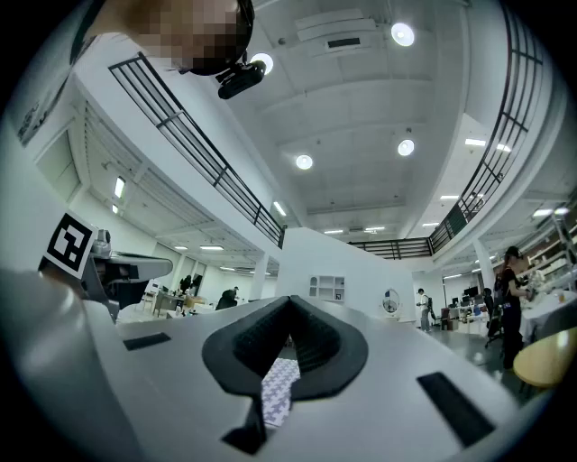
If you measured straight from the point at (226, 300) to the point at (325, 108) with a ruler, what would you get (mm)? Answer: 6003 mm
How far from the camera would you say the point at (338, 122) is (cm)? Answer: 371.2 cm
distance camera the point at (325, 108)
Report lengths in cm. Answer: 342.7 cm
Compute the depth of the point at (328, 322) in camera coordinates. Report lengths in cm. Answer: 7.2 cm
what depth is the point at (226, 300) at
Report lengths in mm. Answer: 2594 mm
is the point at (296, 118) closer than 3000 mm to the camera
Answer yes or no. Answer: no
